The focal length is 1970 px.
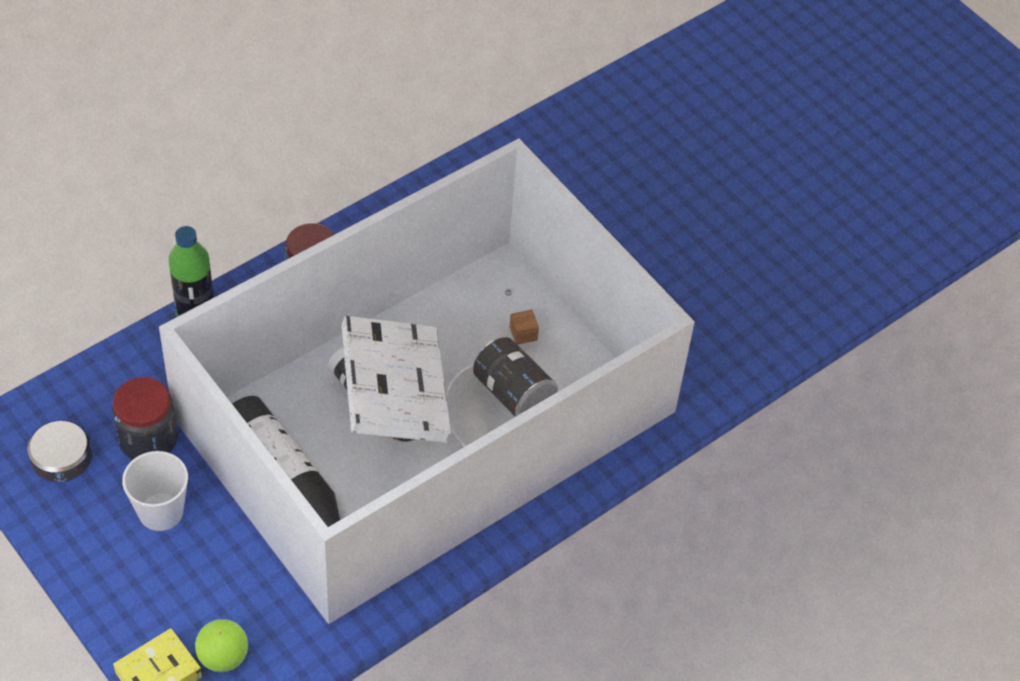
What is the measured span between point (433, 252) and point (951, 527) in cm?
115.9

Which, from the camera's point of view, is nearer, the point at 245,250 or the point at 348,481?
the point at 348,481

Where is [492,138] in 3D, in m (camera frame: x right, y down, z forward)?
(-0.027, -0.323, 3.155)

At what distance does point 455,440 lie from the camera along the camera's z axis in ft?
9.224

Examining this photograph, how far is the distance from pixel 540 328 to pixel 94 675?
3.181 ft

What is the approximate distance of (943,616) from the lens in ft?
11.098

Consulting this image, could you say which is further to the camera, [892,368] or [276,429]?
[892,368]

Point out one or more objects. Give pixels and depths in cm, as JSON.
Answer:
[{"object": "can", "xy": [512, 375], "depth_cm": 273.7}, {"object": "bottle", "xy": [190, 271], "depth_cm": 280.3}]

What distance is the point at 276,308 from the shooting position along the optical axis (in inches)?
108.39

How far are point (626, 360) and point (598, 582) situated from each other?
2.756 ft

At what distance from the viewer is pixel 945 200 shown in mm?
3128

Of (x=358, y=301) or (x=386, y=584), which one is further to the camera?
(x=358, y=301)

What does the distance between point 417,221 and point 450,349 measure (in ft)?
0.676

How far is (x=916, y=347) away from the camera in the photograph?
12.196 feet

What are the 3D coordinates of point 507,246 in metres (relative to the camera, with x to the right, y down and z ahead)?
(-0.004, -0.143, 3.023)

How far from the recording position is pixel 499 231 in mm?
2987

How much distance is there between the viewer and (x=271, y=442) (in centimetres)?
270.3

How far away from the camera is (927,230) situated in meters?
3.089
